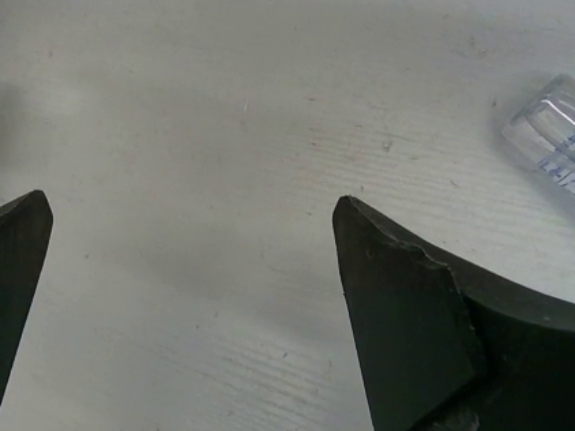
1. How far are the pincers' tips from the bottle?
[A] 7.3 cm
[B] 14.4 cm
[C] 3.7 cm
B
